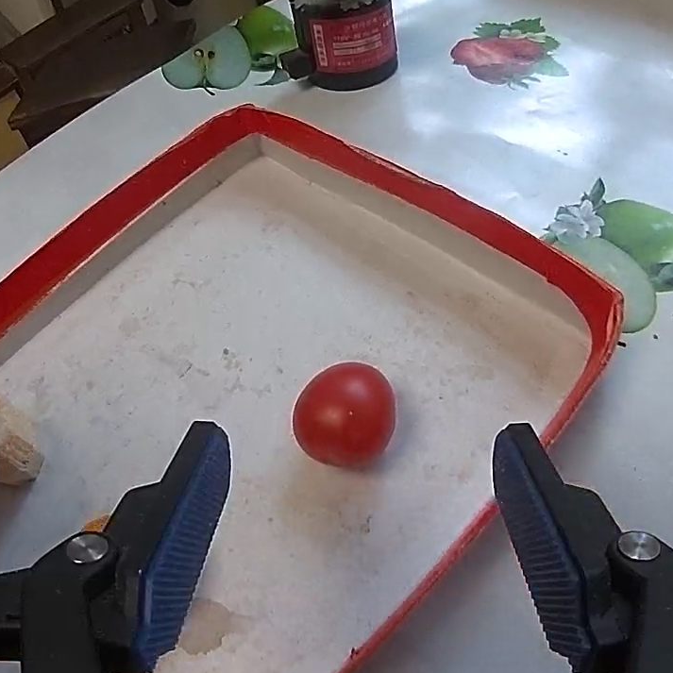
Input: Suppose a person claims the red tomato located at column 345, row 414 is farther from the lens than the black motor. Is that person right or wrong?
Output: wrong
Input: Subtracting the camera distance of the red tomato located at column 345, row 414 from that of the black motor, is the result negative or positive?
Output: positive
